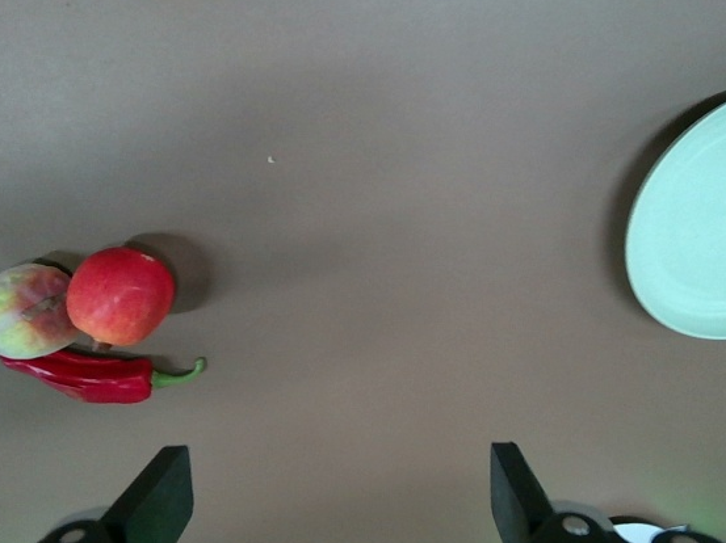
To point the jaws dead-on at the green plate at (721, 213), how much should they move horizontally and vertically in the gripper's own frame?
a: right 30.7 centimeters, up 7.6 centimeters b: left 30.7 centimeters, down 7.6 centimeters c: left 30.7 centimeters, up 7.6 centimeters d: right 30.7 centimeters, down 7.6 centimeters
a: right 30.7 centimeters, up 7.6 centimeters
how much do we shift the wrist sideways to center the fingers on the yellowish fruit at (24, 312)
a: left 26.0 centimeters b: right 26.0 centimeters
a: left 26.0 centimeters
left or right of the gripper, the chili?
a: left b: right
a: left
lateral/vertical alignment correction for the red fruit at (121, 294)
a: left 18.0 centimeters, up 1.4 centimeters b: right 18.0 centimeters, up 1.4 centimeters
a: left 18.0 centimeters, up 1.4 centimeters
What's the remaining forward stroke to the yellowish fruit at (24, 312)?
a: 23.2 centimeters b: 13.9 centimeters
a: 23.2 centimeters
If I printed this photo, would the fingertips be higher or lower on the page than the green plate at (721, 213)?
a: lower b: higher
a: lower
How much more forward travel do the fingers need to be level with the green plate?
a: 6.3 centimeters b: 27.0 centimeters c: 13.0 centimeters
b: 27.0 centimeters
